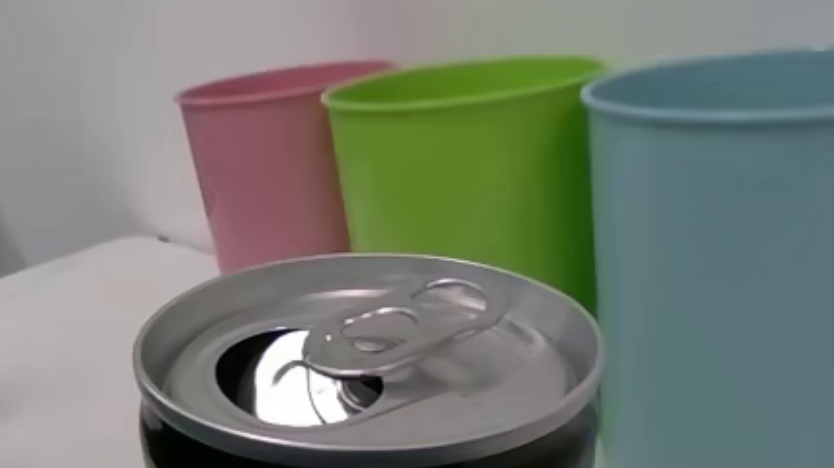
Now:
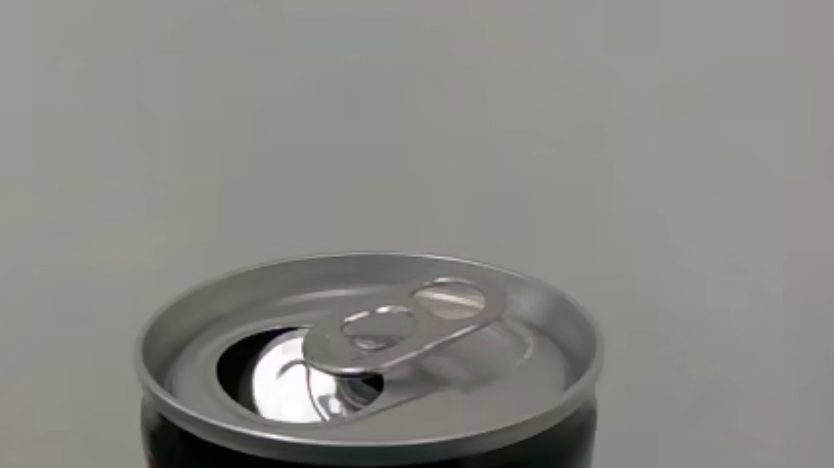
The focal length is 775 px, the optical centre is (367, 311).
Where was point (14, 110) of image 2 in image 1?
out of view
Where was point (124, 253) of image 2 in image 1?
out of view
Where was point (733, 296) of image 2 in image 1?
out of view
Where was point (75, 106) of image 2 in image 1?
out of view
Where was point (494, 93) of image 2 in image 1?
out of view
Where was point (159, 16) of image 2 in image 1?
out of view
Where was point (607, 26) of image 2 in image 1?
out of view
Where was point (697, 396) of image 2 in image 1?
out of view
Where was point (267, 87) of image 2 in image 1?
out of view
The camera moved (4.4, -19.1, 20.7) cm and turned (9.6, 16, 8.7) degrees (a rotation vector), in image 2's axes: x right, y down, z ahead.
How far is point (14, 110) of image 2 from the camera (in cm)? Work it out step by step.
Match in image 1: out of view, so can't triangulate
Depth by eye ≈ 28.0 cm
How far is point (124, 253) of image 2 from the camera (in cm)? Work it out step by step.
Match in image 1: out of view, so can't triangulate
Depth by eye ≈ 27.9 cm
